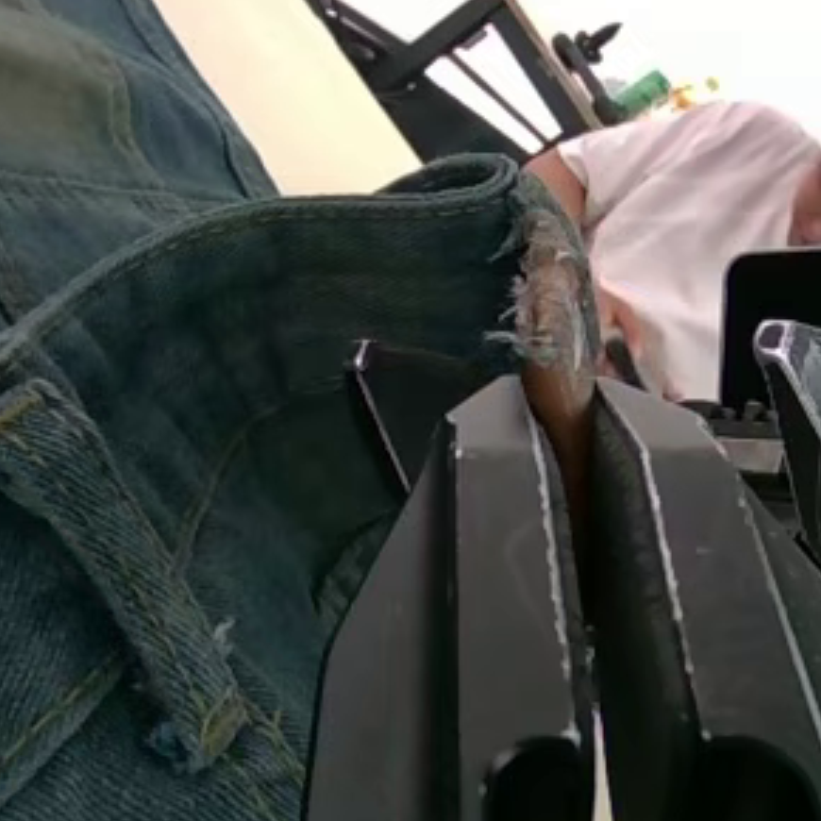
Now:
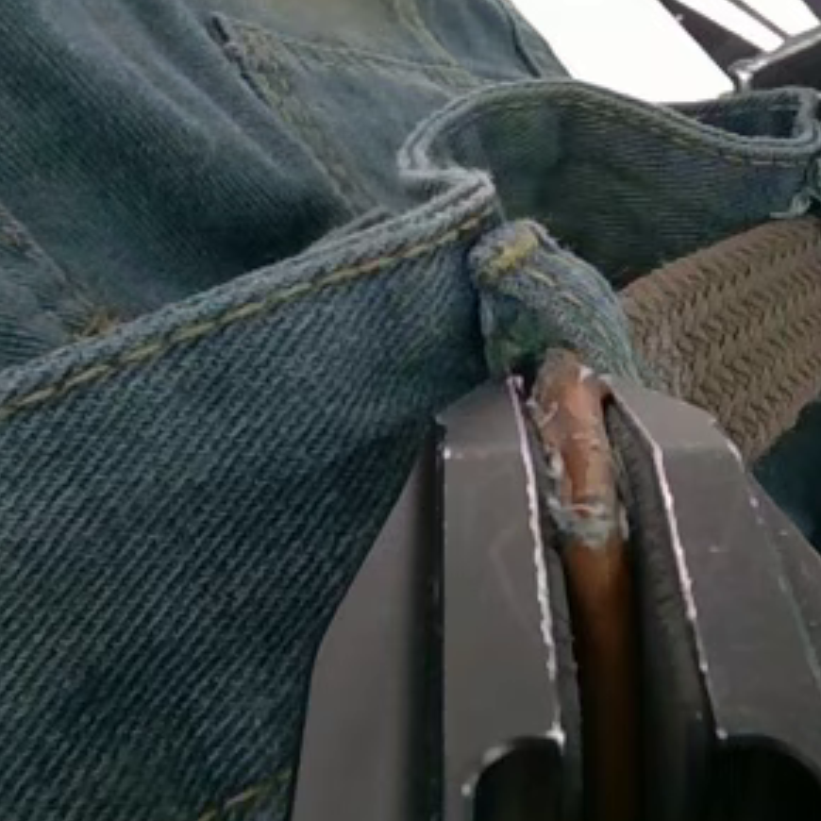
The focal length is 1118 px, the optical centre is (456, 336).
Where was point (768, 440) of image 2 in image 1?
hidden
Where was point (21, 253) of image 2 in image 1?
out of view
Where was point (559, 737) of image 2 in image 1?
on the gripper
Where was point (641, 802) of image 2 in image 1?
on the gripper
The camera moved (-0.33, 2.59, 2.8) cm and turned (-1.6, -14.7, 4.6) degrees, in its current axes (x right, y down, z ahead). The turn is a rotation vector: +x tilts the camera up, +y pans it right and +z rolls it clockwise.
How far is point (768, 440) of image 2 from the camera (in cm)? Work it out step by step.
In image 1: hidden, so can't triangulate
Estimated depth ≈ 13.2 cm
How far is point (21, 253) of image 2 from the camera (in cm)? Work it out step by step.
In image 1: out of view, so can't triangulate
Estimated depth ≈ 13.9 cm
